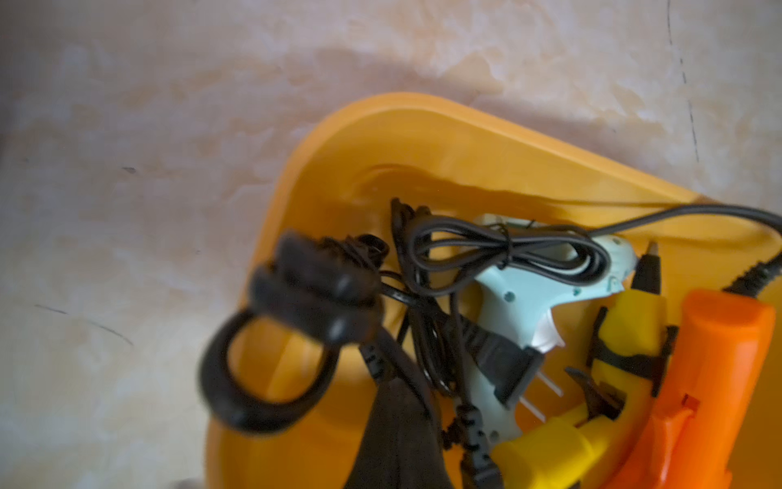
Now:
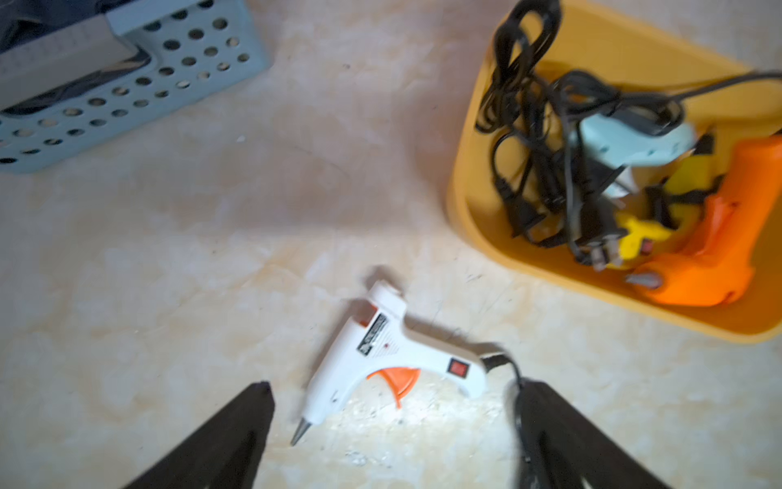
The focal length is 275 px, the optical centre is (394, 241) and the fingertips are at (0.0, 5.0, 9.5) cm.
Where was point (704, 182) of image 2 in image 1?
[650, 340]
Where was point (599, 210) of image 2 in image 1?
[474, 456]
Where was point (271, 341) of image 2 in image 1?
out of view
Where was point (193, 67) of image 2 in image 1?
out of view
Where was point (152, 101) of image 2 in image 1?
out of view
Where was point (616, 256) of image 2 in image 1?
out of view
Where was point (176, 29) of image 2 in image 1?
out of view
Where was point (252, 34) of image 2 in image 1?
out of view
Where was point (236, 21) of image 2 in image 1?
out of view
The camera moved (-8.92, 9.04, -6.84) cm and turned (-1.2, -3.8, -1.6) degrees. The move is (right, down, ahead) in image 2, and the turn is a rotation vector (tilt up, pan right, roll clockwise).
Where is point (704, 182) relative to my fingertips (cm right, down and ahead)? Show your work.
In image 1: (650, 340)
Lens distortion: small
Corrected for the turn = (650, 340) rotated by (1.2, 3.8, 1.6) degrees = (681, 348)
Parallax in y = 348 - 182 = 166 px
Pixels from centre = 348 - 241 = 107 px
Depth = (focal length * move down - pixels from centre * move ahead) / parallax = (275 * 9.04 - 107 * (-6.84)) / 166 = (2486 - (-731.88)) / 166 = 3217.88 / 166 = 19.4 cm
Right of the camera ≈ 21.9 cm
Down from the camera ≈ -3.9 cm
From the fingertips = (right, down, depth) - fingertips = (21.9, -3.9, 19.4) - (0.0, 5.0, 9.5) = (21.9, -8.9, 9.9) cm
Would closing now pinch that exact spot? no
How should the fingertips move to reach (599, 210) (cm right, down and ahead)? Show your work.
In image 1: (474, 456)
Lens distortion: small
Corrected for the turn = (474, 456) rotated by (1.2, 3.8, 1.6) degrees = (487, 454)
Parallax in y = 454 - 210 = 244 px
Pixels from centre = 454 - 241 = 213 px
Depth = (focal length * move down - pixels from centre * move ahead) / parallax = (275 * 9.04 - 213 * (-6.84)) / 244 = (2486 - (-1456.92)) / 244 = 3942.92 / 244 = 16.2 cm
Right of the camera = (x - centre x) * depth / focal length = (599 - 394) * 16.2 / 275 = 12.1 cm
Down from the camera = (y - centre y) * depth / focal length = (210 - 241) * 16.2 / 275 = -1.8 cm
From the fingertips = (right, down, depth) - fingertips = (12.1, -1.8, 16.2) - (0.0, 5.0, 9.5) = (12.1, -6.8, 6.7) cm
Would closing now pinch that exact spot? no
